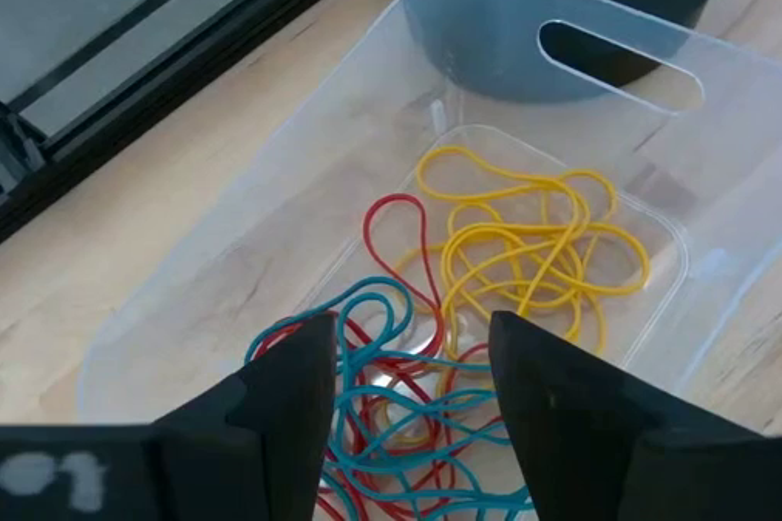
> The bin located at (x=739, y=166) is on the left or the right of the end effector? Format: JSON
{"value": "right"}
> remaining end effector advance to the bin located at (x=739, y=166) in cm? A rough figure will do. Format: JSON
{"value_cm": 11}
